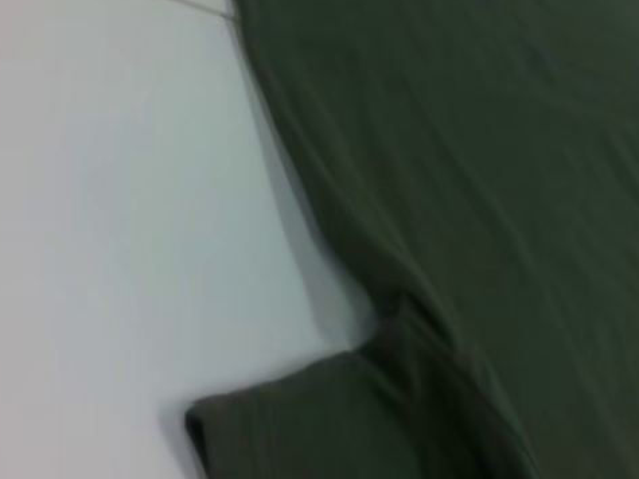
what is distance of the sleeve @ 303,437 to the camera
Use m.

0.233

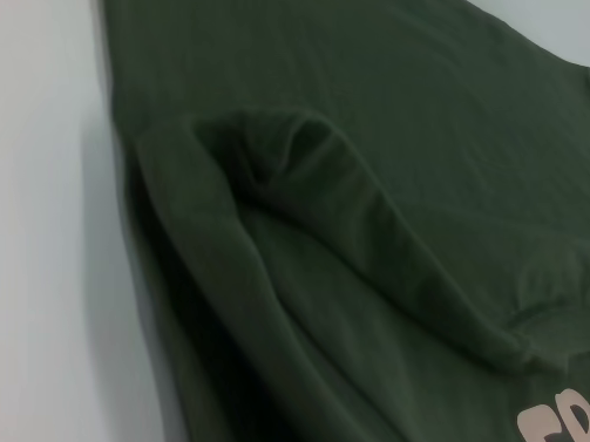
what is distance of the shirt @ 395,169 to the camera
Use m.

0.352

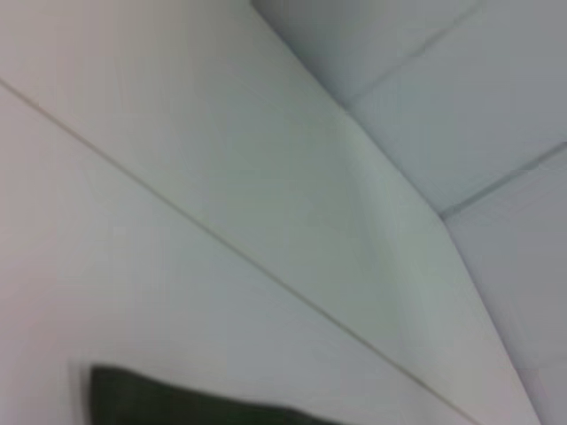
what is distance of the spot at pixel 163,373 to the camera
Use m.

0.253

